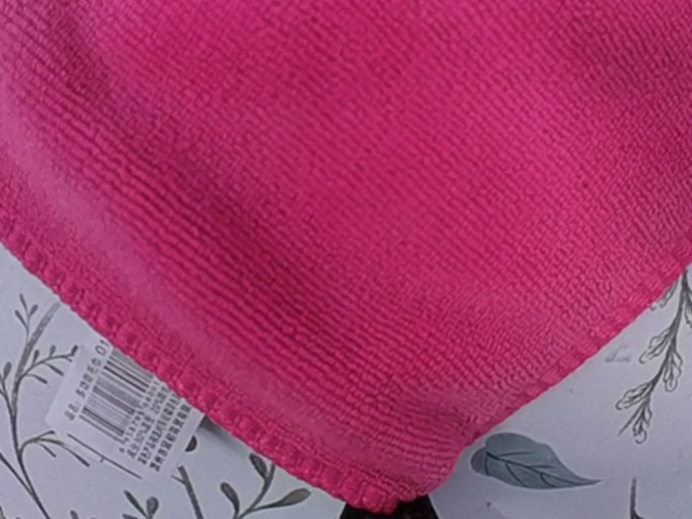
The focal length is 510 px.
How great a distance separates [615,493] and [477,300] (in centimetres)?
6.7

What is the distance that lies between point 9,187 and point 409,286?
6.5cm

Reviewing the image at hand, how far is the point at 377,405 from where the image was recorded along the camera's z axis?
0.259 feet

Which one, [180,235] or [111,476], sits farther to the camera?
[111,476]

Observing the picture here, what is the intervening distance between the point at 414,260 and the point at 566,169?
0.086 ft

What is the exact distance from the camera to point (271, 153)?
67 millimetres

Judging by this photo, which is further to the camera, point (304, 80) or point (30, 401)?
point (30, 401)

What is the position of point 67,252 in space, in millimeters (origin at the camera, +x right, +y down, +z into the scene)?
(-44, -1, 71)

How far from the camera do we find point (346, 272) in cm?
7.3

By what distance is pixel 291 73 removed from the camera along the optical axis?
0.063m

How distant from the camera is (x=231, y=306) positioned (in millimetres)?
72

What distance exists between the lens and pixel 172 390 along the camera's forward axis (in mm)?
76

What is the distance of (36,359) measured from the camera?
0.283ft

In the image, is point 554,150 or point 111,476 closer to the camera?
point 554,150

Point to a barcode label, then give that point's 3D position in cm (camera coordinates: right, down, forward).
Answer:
(126,399), at (-3.7, 2.4, 7.8)

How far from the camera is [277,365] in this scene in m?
0.075

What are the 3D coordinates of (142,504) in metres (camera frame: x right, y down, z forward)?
(-0.046, 0.055, 0.098)

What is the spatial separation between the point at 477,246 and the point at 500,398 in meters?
0.029
